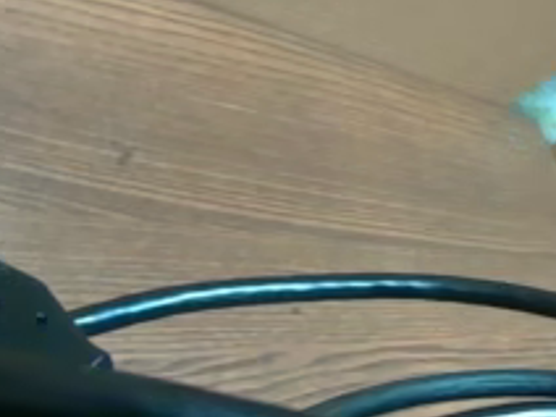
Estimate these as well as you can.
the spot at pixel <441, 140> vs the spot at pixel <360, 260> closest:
spot at pixel <360, 260>
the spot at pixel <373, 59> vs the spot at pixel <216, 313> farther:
spot at pixel <373, 59>
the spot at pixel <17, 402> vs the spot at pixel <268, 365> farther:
spot at pixel <268, 365>
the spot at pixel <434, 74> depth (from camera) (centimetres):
77.8
